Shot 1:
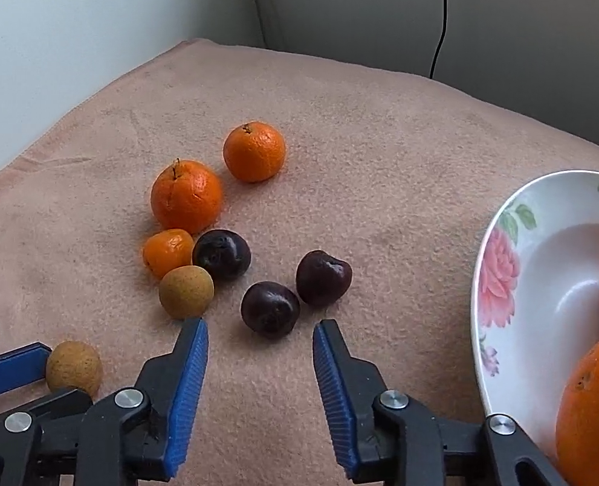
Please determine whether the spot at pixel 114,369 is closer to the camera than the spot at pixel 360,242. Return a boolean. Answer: true
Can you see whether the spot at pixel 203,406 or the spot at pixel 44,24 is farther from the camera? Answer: the spot at pixel 44,24
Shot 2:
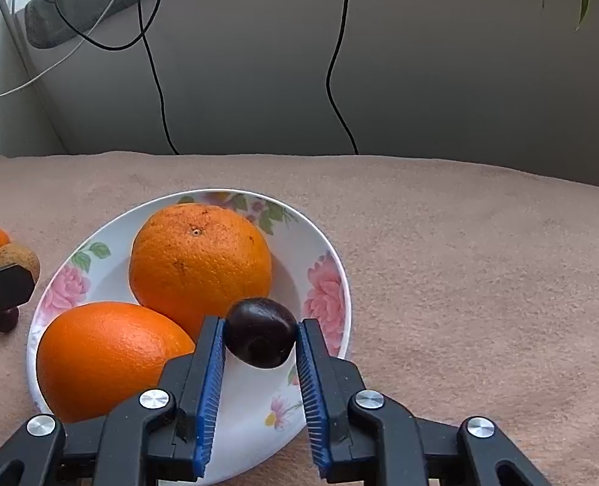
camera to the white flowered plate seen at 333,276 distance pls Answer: about 0.182 meters
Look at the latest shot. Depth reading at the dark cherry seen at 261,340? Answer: about 0.112 meters
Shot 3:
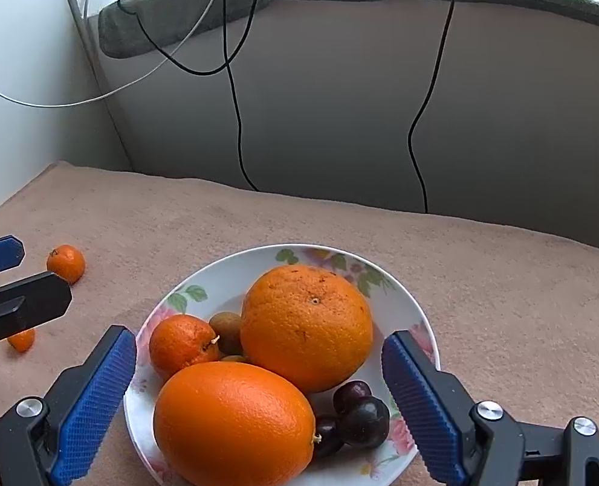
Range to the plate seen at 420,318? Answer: about 0.204 meters
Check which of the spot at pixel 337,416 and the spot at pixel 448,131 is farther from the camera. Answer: the spot at pixel 448,131
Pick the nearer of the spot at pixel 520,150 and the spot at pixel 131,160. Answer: the spot at pixel 520,150
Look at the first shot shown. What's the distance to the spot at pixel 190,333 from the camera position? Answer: about 0.106 meters
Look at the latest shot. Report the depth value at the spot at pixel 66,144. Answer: about 0.488 meters
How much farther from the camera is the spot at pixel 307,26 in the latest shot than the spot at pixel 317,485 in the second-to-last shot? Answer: 0.210 meters
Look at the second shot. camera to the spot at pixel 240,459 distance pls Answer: about 0.126 meters
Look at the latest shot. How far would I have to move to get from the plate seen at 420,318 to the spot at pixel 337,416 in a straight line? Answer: about 0.073 meters
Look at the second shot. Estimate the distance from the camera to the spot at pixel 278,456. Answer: about 0.150 meters
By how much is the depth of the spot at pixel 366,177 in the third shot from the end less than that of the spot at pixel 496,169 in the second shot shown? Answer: 0.056 meters
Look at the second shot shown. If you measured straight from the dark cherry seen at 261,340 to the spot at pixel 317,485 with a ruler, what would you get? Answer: about 0.084 meters
